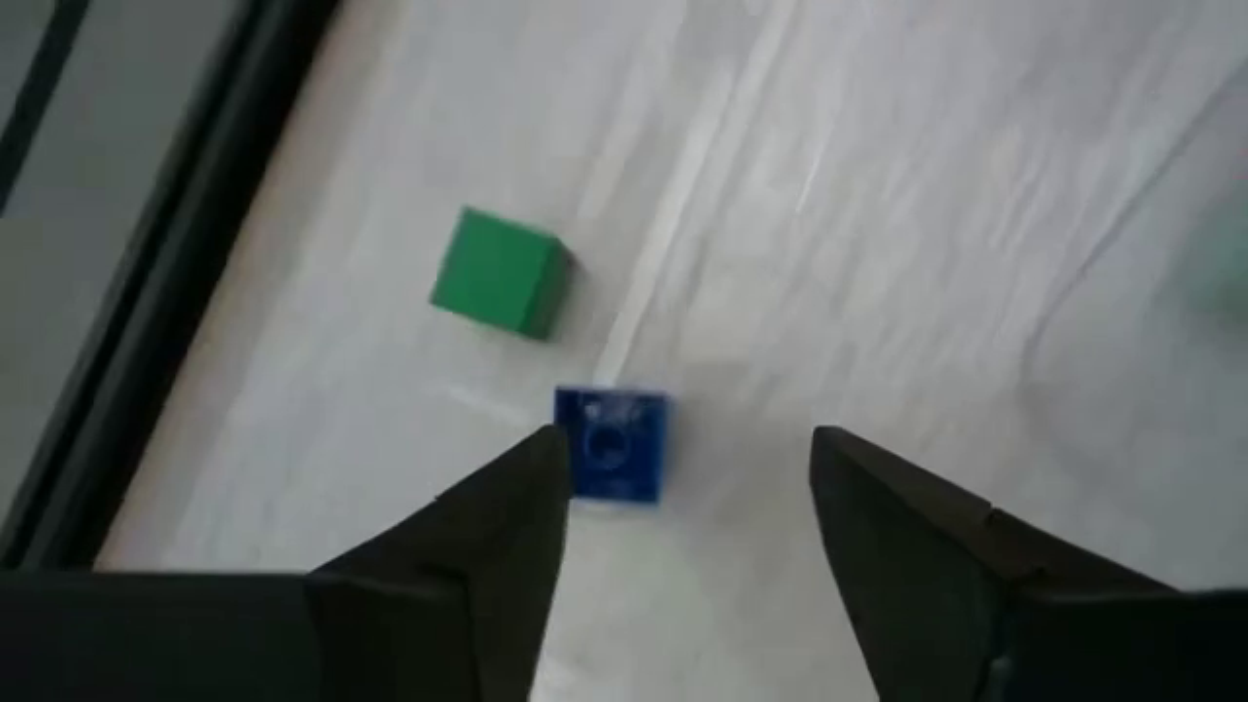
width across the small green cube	3.6 centimetres
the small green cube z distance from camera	18.6 centimetres
